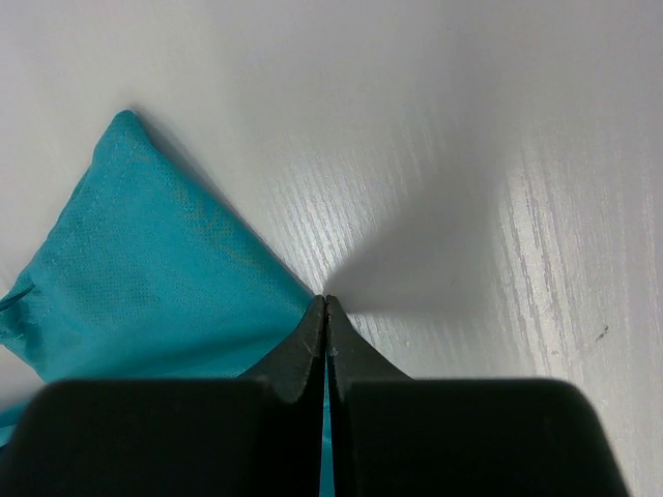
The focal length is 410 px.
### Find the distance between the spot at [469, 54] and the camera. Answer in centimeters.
11.1

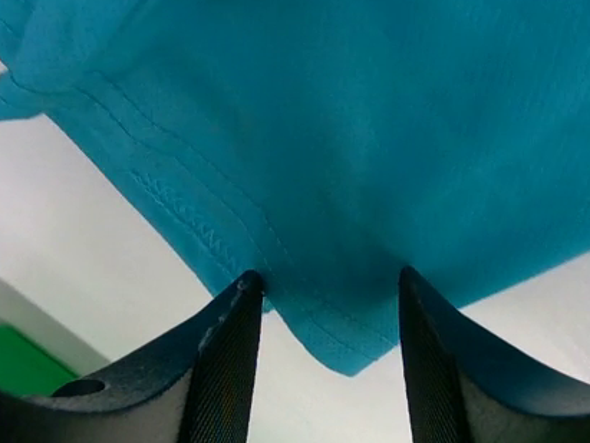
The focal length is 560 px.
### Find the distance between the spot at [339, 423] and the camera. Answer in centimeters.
20.1

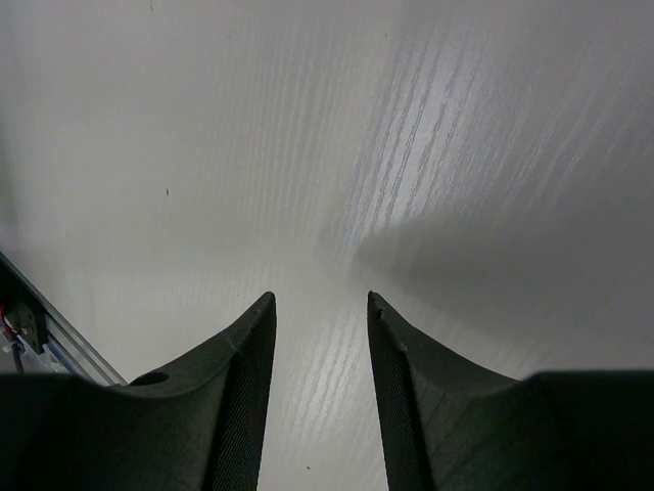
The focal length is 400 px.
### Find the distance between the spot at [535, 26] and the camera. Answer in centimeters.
10.8

